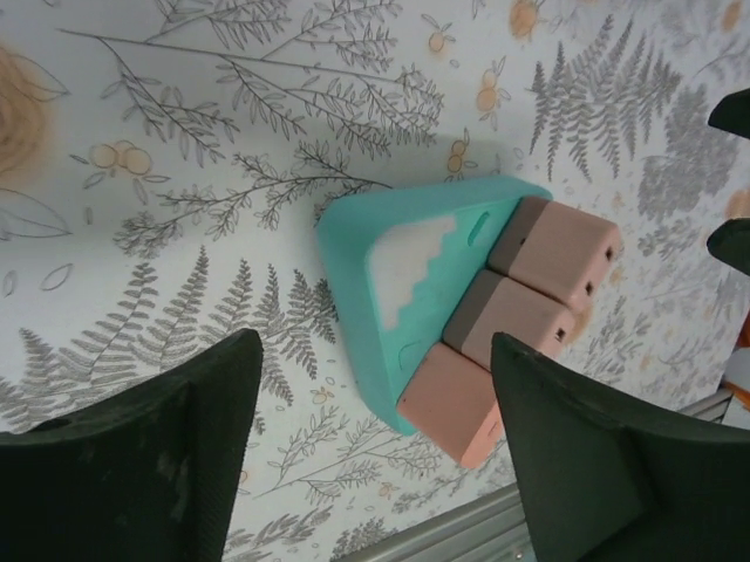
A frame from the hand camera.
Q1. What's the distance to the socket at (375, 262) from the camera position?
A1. approximately 6.8 inches

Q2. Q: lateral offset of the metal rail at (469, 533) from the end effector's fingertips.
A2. right 3.2 inches

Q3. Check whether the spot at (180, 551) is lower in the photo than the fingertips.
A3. yes

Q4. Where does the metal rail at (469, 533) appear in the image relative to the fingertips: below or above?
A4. below

